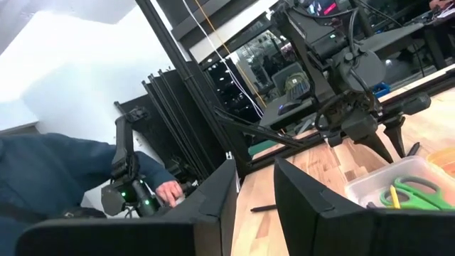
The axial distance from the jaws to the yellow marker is 186mm.
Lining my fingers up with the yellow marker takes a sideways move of 234mm to the right.
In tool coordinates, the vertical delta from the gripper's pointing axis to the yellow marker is 168mm down.
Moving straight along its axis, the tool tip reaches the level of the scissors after 178mm.
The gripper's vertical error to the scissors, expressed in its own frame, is 158mm down.
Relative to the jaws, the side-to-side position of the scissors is 265mm to the right.
